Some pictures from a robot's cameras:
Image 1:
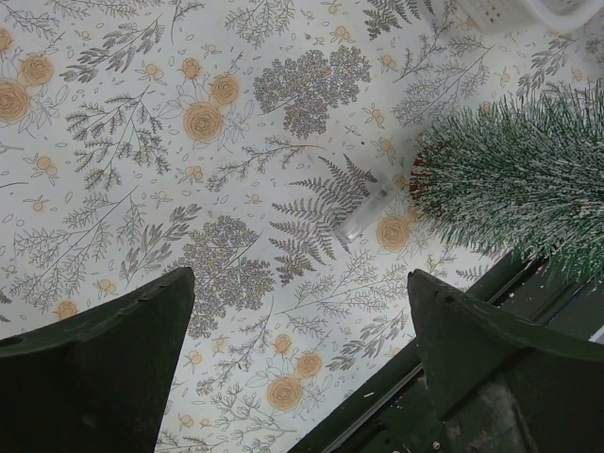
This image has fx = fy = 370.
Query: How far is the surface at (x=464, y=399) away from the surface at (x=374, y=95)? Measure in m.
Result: The segment joining the surface at (x=464, y=399) and the surface at (x=374, y=95) has a length of 0.366 m.
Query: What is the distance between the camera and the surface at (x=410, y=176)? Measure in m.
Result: The surface at (x=410, y=176) lies at roughly 0.417 m from the camera.
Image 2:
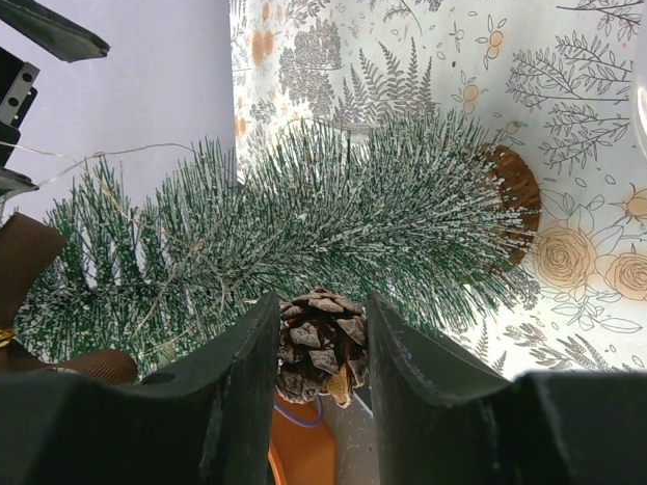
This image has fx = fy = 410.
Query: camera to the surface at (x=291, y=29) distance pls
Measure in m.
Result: The surface at (x=291, y=29) has a depth from the camera of 0.493 m.
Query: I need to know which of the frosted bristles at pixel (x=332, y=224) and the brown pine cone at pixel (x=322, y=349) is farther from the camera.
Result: Between the frosted bristles at pixel (x=332, y=224) and the brown pine cone at pixel (x=322, y=349), the one lying at greater depth is the frosted bristles.
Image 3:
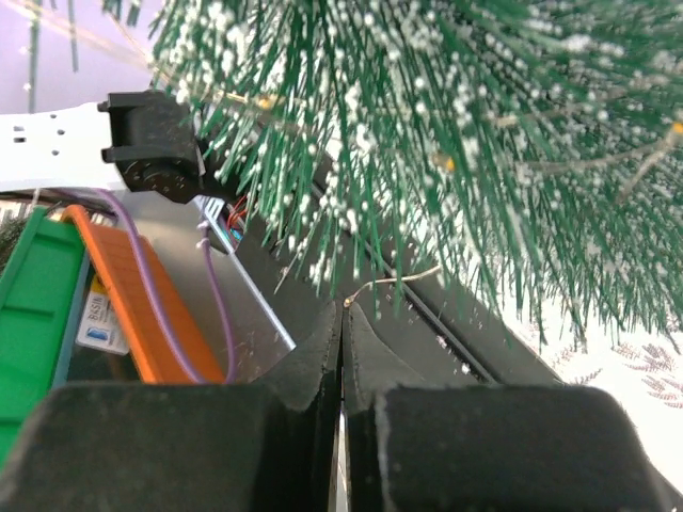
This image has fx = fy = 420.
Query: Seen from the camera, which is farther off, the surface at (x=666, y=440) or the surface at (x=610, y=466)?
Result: Of the surface at (x=666, y=440) and the surface at (x=610, y=466), the one with the larger depth is the surface at (x=666, y=440).
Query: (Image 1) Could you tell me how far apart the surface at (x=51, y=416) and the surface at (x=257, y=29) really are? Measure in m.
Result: The surface at (x=257, y=29) lies at a distance from the surface at (x=51, y=416) of about 0.398 m.
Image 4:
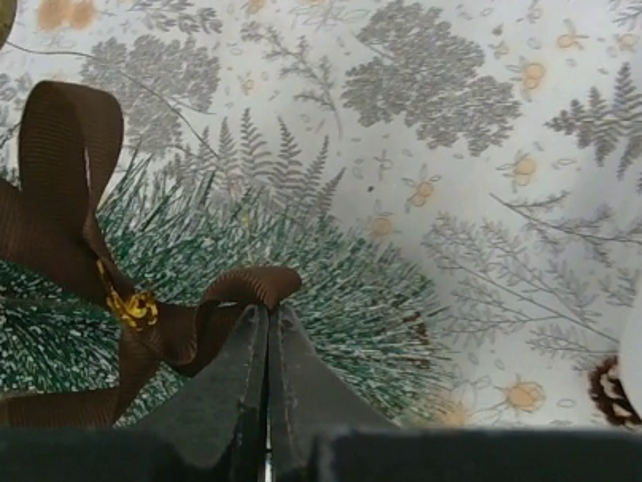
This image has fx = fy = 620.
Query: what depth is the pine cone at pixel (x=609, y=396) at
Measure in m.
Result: The pine cone at pixel (x=609, y=396) lies at roughly 0.317 m from the camera.
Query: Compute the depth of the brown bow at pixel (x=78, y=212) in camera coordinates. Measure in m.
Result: Along the camera's viewing axis, the brown bow at pixel (x=78, y=212) is 0.158 m out.
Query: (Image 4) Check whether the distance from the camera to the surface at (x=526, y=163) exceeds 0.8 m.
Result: No
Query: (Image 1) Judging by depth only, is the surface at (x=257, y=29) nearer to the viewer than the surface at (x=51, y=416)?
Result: No
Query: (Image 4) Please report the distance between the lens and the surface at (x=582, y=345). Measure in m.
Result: The range from the camera to the surface at (x=582, y=345) is 0.353 m.
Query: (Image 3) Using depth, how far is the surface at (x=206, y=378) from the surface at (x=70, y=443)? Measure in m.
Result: The direct distance between the surface at (x=206, y=378) and the surface at (x=70, y=443) works out to 0.447 m.
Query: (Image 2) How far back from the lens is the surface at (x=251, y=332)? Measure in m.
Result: Relative to the camera, the surface at (x=251, y=332) sits at a depth of 0.100 m.
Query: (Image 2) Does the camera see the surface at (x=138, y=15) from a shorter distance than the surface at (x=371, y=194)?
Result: No
